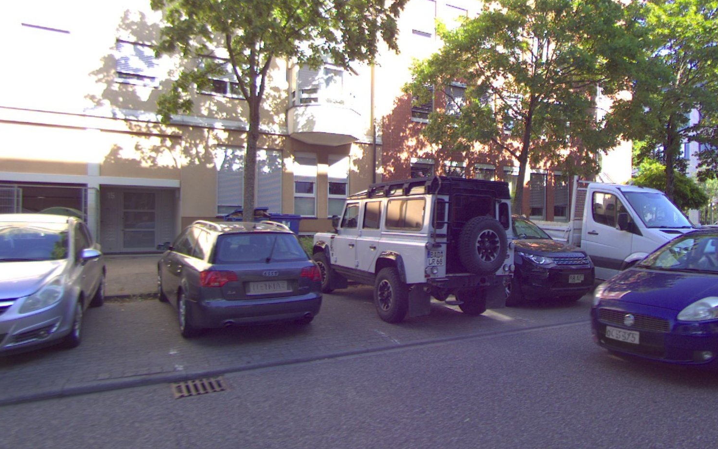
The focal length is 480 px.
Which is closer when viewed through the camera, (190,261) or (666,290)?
(666,290)

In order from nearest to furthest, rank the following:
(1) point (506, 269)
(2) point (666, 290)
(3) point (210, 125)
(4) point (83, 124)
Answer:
(2) point (666, 290), (1) point (506, 269), (4) point (83, 124), (3) point (210, 125)

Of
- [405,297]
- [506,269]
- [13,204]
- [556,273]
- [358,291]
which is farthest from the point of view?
[13,204]

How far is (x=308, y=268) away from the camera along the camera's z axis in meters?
6.24

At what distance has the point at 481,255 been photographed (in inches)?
253

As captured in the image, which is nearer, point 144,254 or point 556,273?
point 556,273

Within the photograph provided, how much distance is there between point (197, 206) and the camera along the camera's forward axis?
16.9 m

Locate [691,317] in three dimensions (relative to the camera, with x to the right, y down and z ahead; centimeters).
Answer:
(336, 91, 453)

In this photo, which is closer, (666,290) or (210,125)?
(666,290)

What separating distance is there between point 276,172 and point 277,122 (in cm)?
180

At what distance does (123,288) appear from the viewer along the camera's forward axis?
30.0 feet

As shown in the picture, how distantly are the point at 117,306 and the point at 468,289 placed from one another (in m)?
5.67

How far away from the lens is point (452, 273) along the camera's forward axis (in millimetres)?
6431

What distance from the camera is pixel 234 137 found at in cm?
1736

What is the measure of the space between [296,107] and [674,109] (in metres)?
14.2

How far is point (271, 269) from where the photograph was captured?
19.5 feet

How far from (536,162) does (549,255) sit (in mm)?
16874

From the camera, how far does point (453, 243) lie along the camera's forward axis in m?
6.37

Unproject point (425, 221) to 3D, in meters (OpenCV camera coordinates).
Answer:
(0.91, -0.04, 6.37)

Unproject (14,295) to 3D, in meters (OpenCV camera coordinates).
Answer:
(-3.48, 0.69, 5.22)

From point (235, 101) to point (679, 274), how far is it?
15422mm

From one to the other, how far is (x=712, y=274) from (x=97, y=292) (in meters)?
8.86

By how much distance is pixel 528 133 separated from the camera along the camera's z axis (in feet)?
65.2
